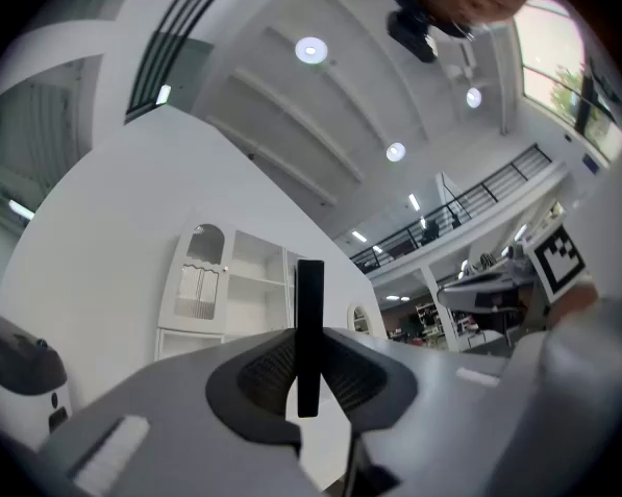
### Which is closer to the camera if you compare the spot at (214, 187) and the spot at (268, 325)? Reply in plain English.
Between the spot at (268, 325) and the spot at (214, 187), the nearer to the camera turns out to be the spot at (268, 325).

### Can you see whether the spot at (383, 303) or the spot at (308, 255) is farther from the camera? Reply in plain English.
Out of the spot at (383, 303) and the spot at (308, 255), the one further from the camera is the spot at (383, 303).

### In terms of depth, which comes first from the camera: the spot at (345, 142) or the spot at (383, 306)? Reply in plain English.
Between the spot at (345, 142) and the spot at (383, 306), the one that comes first in depth is the spot at (345, 142).

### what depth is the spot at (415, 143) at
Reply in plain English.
The range from the camera to the spot at (415, 143) is 4.42 m.

